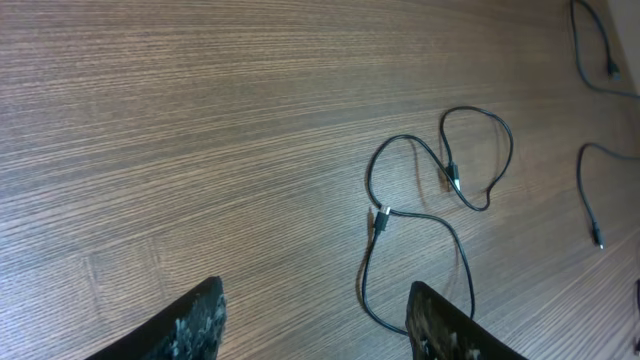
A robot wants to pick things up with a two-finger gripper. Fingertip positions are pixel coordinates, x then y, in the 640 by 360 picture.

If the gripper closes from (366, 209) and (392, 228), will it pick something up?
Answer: Yes

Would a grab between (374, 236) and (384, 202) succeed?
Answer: No

